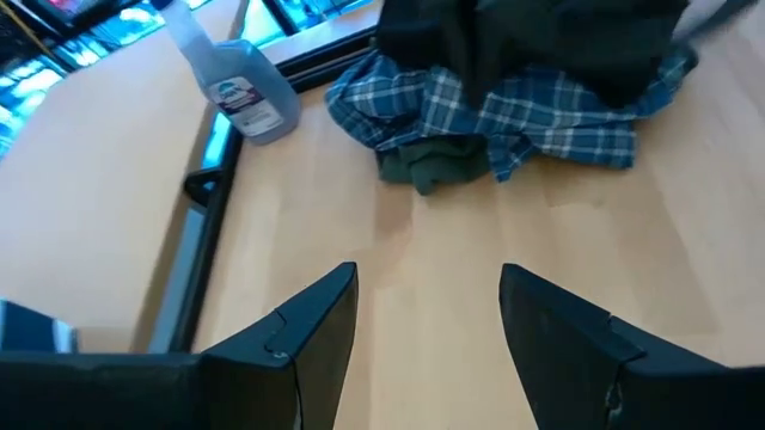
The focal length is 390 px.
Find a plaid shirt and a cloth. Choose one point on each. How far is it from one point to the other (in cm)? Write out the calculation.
Plaid shirt: pixel (395, 105), depth ≈ 39.9 cm
Cloth: pixel (442, 159), depth ≈ 41.8 cm
Offset across the image ≈ 7.4 cm
Depth offset = 41.8 − 39.9 = 1.9 cm
Distance = √(offset across the image² + depth offset²) = √(7.4² + 1.9²) = 7.6 cm
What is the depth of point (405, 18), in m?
0.317
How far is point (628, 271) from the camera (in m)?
0.318
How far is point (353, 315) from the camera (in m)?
0.096
